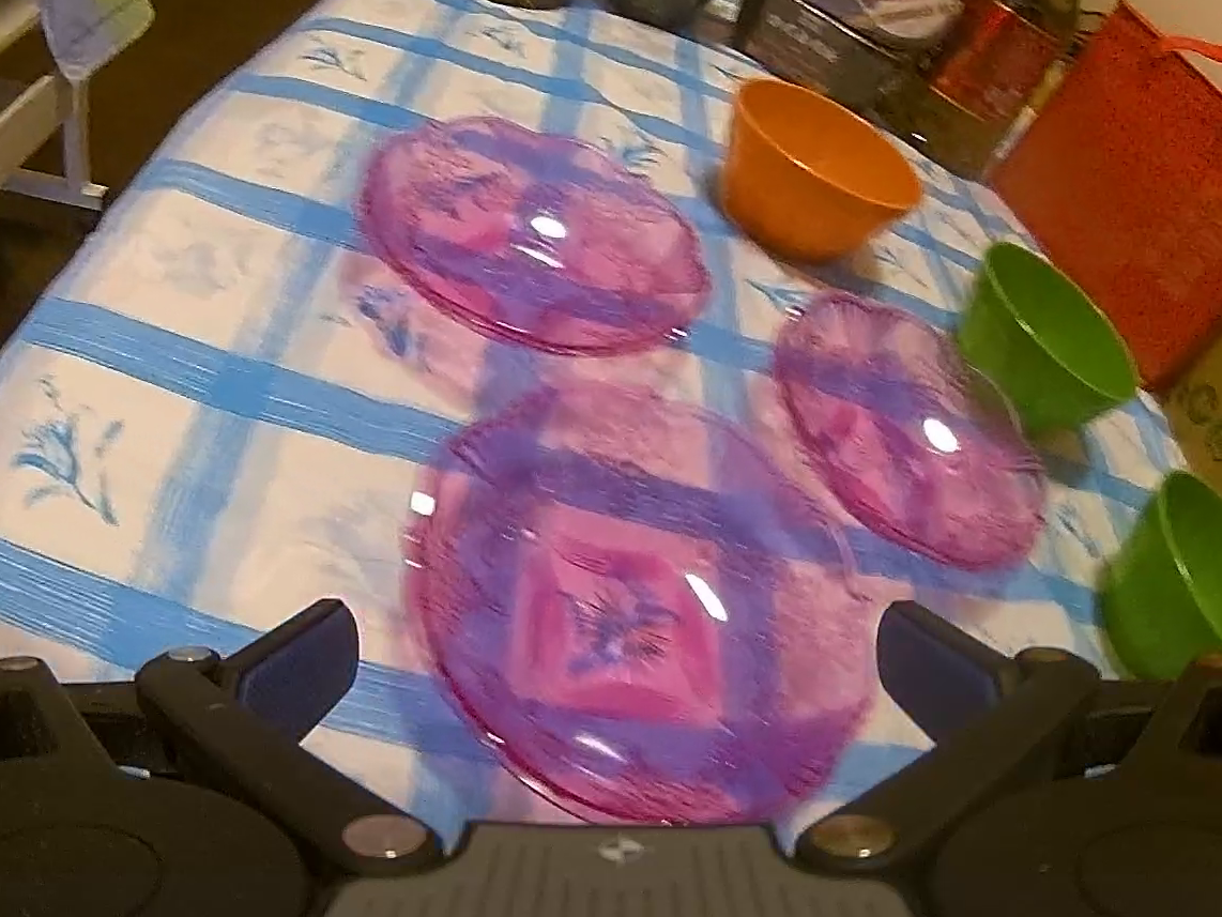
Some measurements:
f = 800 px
Query: If the image were cropped to keep only x < width / 2, would the red bag at 1148,182 be cut out?
A. yes
B. no
Result: A
Query: After a pan to centre the red bag at 1148,182 that goes twice as far as needed, on which side of centre does the red bag at 1148,182 end up, left or right?
A. right
B. left
Result: B
Query: Poking the orange plastic bowl at 814,178 so it moves away from the image's vertical centre line: right or left side?
A. right
B. left
Result: B
